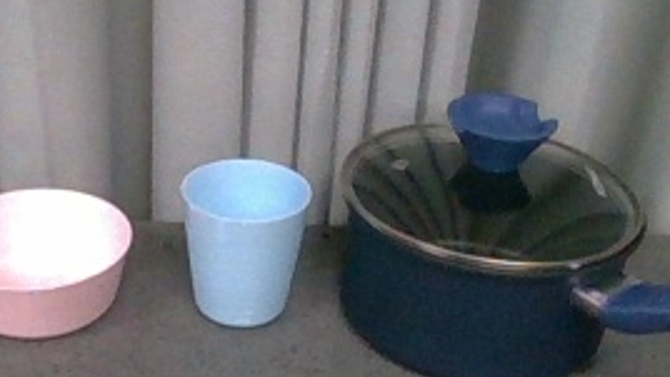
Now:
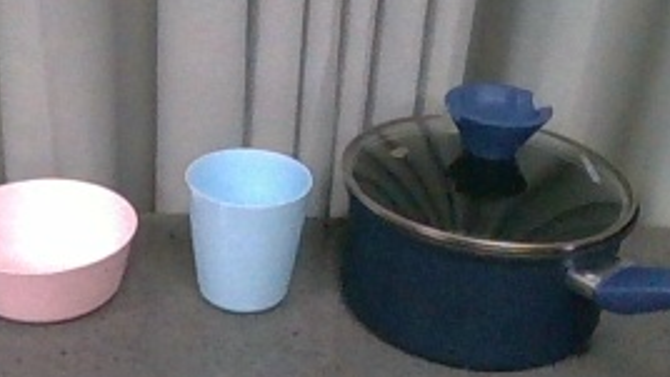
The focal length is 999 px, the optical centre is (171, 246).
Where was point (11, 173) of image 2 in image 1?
[3, 180]
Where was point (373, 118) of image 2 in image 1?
[374, 125]
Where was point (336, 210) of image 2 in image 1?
[335, 219]
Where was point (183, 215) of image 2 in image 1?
[179, 225]
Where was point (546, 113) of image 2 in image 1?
[551, 125]
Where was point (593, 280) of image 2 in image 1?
[599, 299]
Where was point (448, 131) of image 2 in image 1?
[450, 140]
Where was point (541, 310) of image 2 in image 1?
[544, 328]
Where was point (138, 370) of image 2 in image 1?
out of view
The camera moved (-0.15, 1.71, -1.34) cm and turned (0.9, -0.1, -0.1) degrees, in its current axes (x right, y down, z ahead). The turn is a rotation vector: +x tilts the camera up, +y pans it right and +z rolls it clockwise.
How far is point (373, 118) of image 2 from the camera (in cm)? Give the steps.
Match in image 1: (374, 125)
Lens distortion: small
Corrected for the turn = (374, 125) rotated by (-0.9, 0.1, 0.1) degrees = (376, 141)
Shift in y = 141 - 118 = 23 px
Pixels from centre = 141 - 246 = -105 px
Depth = (focal length * move down - pixels from centre * move ahead) / shift = (999 * 1.71 - (-105) * (-1.34)) / 23 = (1708.29 - 140.7) / 23 = 1567.59 / 23 = 68.2 cm
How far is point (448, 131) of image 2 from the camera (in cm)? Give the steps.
Match in image 1: (450, 140)
Lens distortion: small
Corrected for the turn = (450, 140) rotated by (-0.9, 0.1, 0.1) degrees = (452, 156)
Shift in y = 156 - 131 = 25 px
Pixels from centre = 156 - 246 = -90 px
Depth = (focal length * move down - pixels from centre * move ahead) / shift = (999 * 1.71 - (-90) * (-1.34)) / 25 = (1708.29 - 120.6) / 25 = 1587.69 / 25 = 63.5 cm
